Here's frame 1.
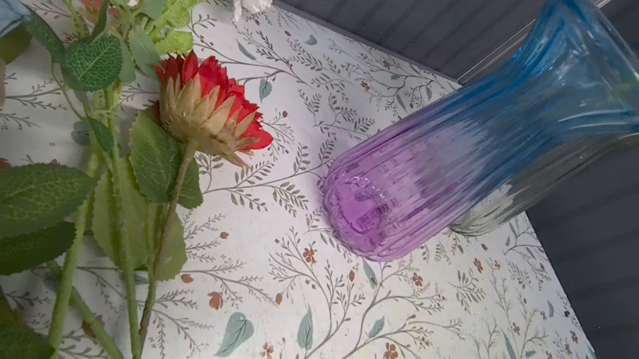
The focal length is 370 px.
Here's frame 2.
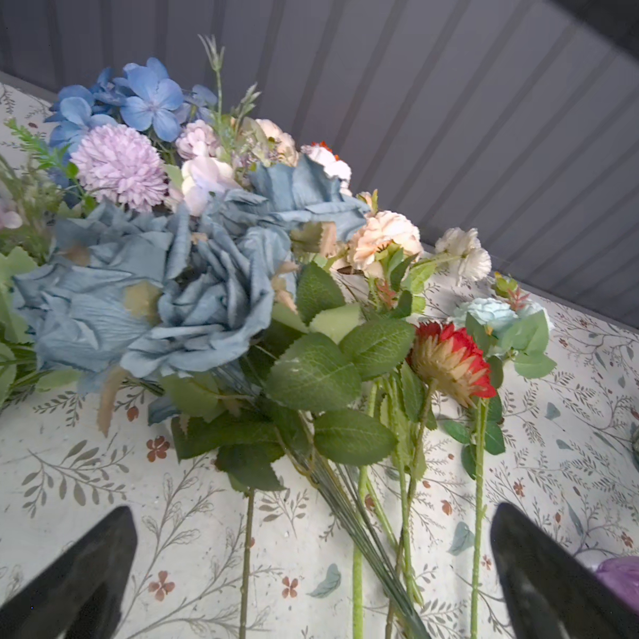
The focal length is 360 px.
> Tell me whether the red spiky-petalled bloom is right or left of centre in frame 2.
right
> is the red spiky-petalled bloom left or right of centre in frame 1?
left
